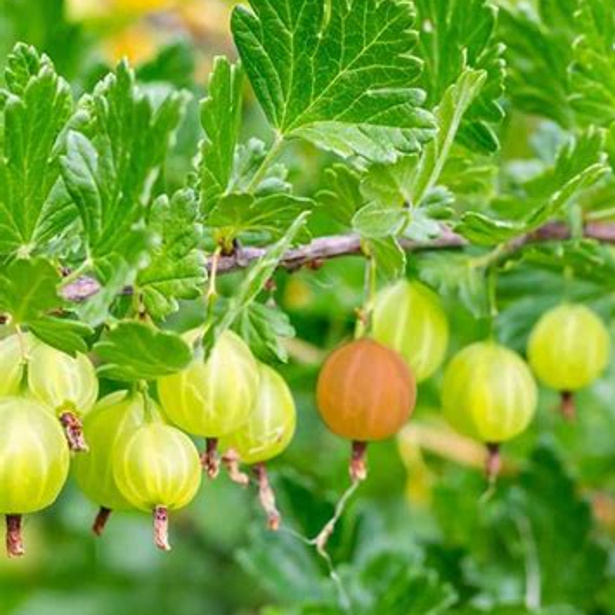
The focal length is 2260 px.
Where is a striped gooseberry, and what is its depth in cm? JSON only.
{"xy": [264, 435], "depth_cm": 38.4}
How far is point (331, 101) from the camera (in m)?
0.38
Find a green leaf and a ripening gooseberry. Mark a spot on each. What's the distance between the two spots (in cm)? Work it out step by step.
Green leaf: pixel (330, 59), depth ≈ 37.4 cm
Ripening gooseberry: pixel (103, 451), depth ≈ 36.8 cm
Gap in the image plane ≈ 7.5 cm
Depth gap = 37.4 − 36.8 = 0.6 cm
Distance = √(gap in the image plane² + depth gap²) = √(7.5² + 0.6²) = 7.5 cm
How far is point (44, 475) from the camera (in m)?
0.35
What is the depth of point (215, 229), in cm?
37.3
